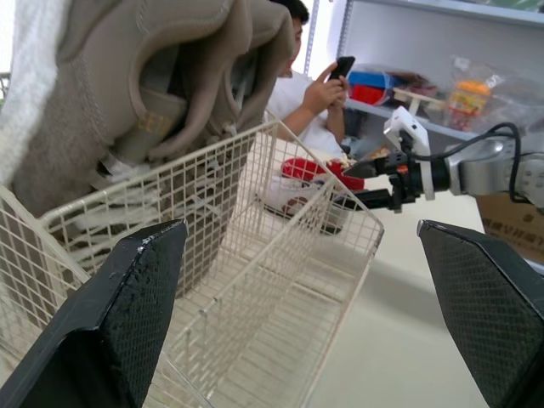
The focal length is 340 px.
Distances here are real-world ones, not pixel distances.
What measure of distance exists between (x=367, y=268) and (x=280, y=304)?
12.2 centimetres

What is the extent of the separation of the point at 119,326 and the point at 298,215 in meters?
0.214

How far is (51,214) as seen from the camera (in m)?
0.155

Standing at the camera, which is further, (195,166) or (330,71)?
(330,71)

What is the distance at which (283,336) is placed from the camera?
344 mm

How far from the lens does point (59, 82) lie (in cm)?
16.6

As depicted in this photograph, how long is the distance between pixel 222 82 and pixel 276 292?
225mm

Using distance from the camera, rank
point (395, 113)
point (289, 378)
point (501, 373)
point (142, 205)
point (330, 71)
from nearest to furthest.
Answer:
point (501, 373)
point (142, 205)
point (289, 378)
point (395, 113)
point (330, 71)

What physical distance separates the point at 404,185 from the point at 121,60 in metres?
0.341

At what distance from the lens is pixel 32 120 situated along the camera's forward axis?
0.576ft

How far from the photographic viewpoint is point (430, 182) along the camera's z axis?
1.296ft

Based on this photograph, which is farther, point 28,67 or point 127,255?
point 28,67

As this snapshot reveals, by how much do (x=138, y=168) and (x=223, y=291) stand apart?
88 millimetres

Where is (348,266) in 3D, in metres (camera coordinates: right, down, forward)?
(0.101, 0.083, 0.455)

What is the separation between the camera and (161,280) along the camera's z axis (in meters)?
0.080

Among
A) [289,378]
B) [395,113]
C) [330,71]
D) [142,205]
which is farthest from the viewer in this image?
[330,71]

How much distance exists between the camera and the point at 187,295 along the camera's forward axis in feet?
1.182

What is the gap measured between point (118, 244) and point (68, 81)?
13.0 centimetres

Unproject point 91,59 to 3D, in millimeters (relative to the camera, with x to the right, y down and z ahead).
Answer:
(-85, -68, 155)

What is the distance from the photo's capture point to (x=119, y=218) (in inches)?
8.25

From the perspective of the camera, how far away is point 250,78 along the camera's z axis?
0.901 feet

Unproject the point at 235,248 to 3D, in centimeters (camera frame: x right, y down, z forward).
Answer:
(-5.1, 5.6, 43.8)

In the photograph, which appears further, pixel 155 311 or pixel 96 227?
pixel 96 227
